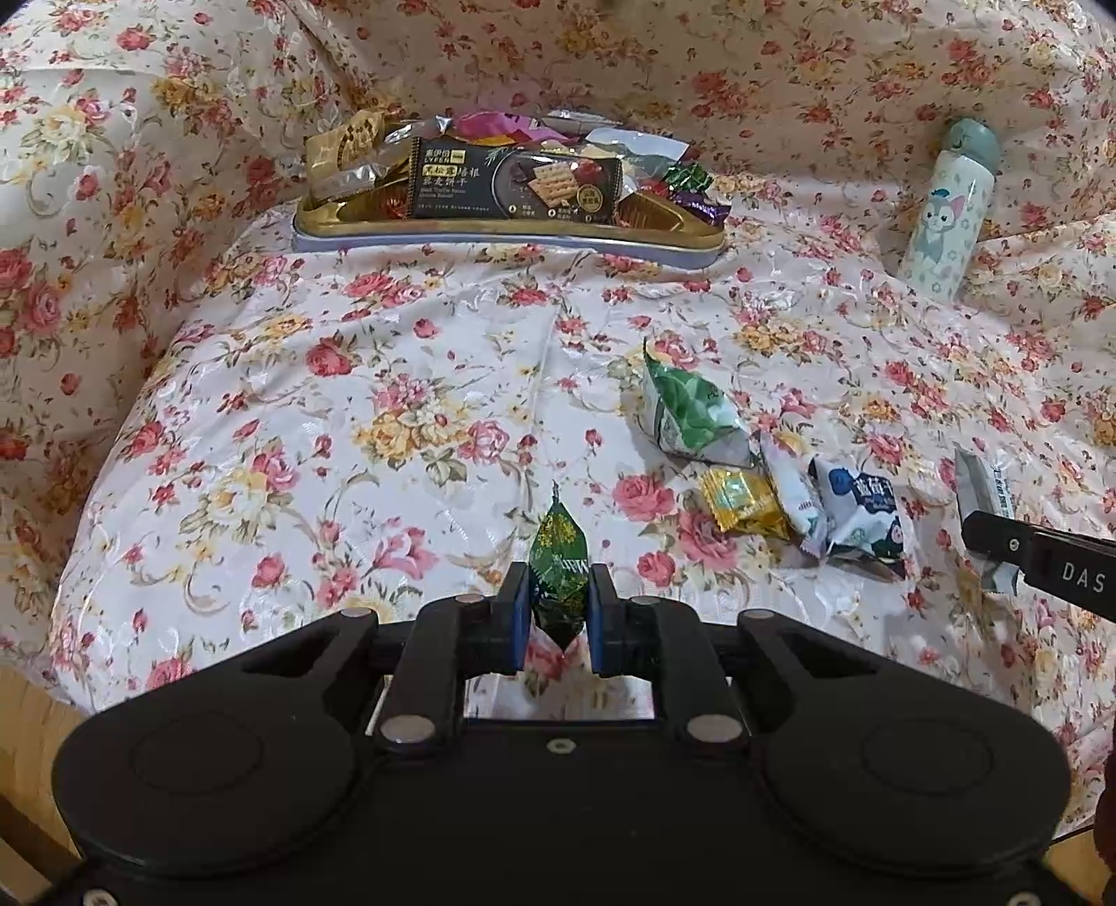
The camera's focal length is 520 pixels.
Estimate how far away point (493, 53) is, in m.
0.353
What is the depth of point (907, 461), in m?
0.263
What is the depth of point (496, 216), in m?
0.299
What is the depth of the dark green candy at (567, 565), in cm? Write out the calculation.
Actual size ~ 1.6 cm
Opposite edges: (529, 565), (588, 565)
Apparent size = 588 - 529 = 59 px
Depth = focal length * actual size / apparent size = 520 * 1.6 / 59 = 14.1 cm
